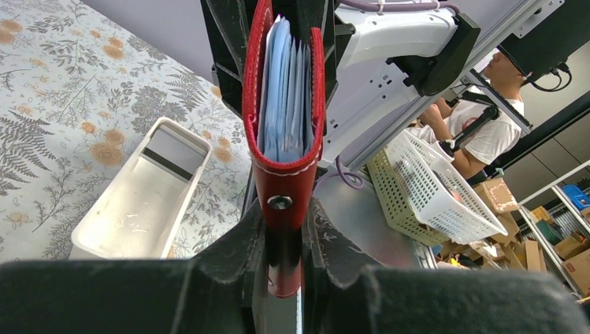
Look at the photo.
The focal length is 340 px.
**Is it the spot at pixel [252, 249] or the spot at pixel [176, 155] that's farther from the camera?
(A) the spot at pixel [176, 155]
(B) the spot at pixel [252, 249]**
A

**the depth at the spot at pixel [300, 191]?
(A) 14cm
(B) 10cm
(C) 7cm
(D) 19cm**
B

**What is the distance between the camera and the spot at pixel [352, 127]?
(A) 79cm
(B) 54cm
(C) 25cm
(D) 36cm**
B

